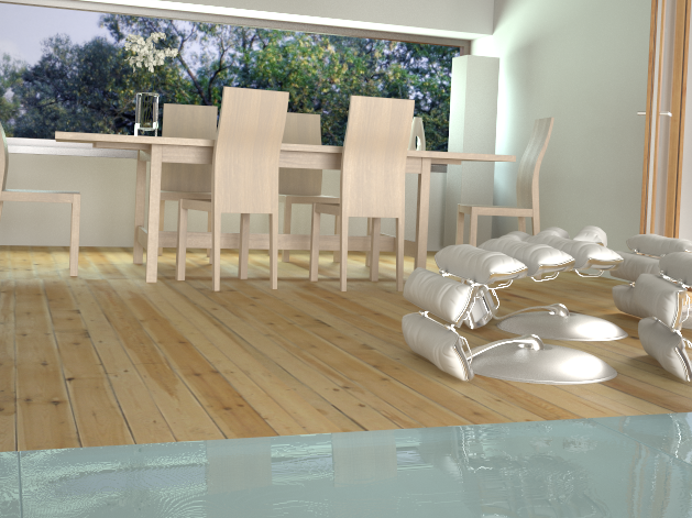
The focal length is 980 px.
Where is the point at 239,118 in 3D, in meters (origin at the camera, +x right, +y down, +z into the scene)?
(-0.53, -0.70, 4.86)

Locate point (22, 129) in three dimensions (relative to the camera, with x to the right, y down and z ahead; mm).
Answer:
(-2367, -953, 7177)

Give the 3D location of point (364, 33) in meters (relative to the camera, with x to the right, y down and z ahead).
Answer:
(0.15, -1.86, 7.93)

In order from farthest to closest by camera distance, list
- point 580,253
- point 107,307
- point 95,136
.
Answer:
point 95,136
point 107,307
point 580,253

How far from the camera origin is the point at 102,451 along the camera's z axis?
2181 mm

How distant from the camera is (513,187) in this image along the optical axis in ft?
24.7

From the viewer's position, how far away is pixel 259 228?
7.39m

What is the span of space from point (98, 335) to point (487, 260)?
145 centimetres

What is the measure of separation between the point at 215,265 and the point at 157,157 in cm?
67

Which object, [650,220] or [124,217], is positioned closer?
[650,220]

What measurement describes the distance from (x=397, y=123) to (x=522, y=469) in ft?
10.3

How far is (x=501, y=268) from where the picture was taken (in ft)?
9.73

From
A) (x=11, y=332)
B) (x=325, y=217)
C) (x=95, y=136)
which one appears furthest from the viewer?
(x=325, y=217)

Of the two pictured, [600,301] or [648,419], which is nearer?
[648,419]

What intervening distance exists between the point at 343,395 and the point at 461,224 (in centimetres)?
369

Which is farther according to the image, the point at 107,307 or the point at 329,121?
the point at 329,121

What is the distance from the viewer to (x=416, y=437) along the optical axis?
7.83ft

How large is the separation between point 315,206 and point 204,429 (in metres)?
3.14

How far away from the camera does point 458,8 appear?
774 cm

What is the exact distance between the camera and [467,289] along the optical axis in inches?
116

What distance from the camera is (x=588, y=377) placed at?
3.10 metres

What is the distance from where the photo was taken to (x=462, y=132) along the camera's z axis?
24.4 ft

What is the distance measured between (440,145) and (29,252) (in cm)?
354
